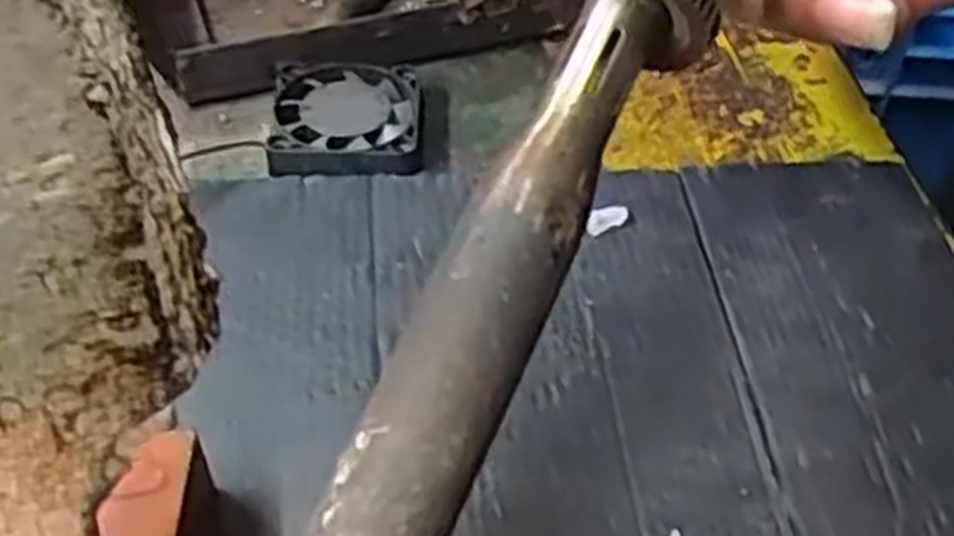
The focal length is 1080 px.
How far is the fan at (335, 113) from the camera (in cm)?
30.3
